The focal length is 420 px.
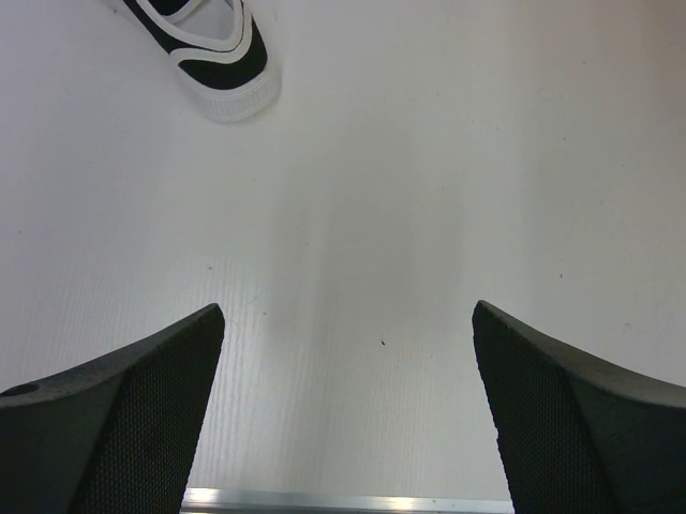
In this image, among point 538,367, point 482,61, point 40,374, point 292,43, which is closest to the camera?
point 538,367

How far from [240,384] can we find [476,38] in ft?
1.301

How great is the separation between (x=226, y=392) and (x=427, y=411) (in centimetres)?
17.4

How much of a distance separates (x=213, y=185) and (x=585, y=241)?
0.355 m

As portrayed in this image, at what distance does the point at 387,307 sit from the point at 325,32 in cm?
26.3

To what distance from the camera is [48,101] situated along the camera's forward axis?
35.0cm

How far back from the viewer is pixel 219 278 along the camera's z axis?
356 millimetres

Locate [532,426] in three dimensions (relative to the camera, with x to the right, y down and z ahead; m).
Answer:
(0.044, 0.040, 0.100)

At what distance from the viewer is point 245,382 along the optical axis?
35.1cm

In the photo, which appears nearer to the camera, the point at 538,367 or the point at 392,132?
the point at 538,367

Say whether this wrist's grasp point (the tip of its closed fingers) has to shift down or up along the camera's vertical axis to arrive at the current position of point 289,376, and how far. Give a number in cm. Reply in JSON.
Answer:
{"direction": "down", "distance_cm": 8.1}

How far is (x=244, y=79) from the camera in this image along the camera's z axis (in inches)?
12.79

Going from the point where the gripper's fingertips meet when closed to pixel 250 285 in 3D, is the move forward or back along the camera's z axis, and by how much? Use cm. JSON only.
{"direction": "forward", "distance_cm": 21.0}

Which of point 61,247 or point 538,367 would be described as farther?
point 61,247

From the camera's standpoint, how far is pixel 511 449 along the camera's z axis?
0.112 m

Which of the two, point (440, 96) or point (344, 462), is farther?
point (440, 96)

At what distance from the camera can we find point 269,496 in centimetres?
34.5

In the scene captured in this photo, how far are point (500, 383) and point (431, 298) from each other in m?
0.262

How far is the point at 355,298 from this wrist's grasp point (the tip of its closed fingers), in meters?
0.222

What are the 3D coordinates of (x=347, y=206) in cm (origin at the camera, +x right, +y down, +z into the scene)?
(-0.1, -4.7, 37.8)

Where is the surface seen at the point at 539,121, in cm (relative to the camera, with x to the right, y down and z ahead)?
(19.0, -13.7, 41.5)

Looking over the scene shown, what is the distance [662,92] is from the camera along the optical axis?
0.439 m

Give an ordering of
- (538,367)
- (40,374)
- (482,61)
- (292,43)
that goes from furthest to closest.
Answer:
1. (482,61)
2. (292,43)
3. (40,374)
4. (538,367)

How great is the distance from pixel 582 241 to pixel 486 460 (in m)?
0.227

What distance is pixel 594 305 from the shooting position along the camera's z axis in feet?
1.322

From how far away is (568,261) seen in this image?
0.404 m

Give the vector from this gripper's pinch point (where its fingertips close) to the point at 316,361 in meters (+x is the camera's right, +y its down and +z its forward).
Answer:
(-0.026, 0.069, 0.212)
